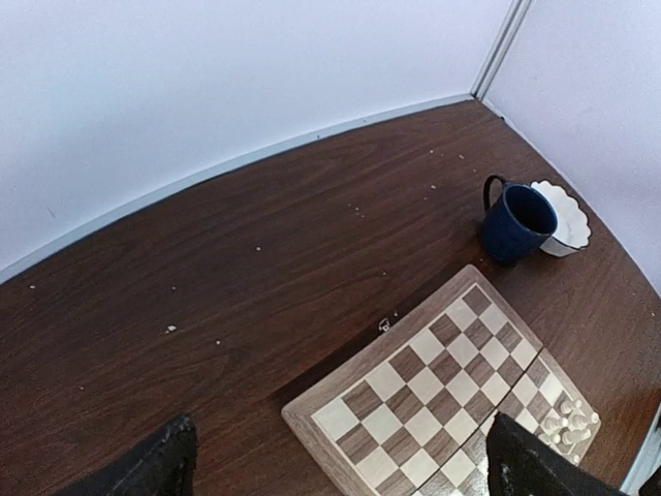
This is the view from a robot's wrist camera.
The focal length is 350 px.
Query: Work out how far the point at (x=256, y=453) is from the camera's viewpoint.
Result: 291 millimetres
Query: What's the z-distance of the point at (x=170, y=124) from the camera?
Result: 377 millimetres
Query: Is the point at (x=415, y=167) more distant from the camera than 200 millimetres?
Result: yes
Query: How far is it from the point at (x=221, y=196) over to the point at (x=584, y=461)?
Result: 598 millimetres
Query: What's the distance from my viewpoint to the point at (x=470, y=212)?
Result: 501 millimetres
Query: Distance from the point at (x=256, y=453) to the point at (x=154, y=211)?
Result: 319 millimetres
Query: Does the point at (x=221, y=196) sit beyond the 300 millimetres mark from the camera?
Result: yes
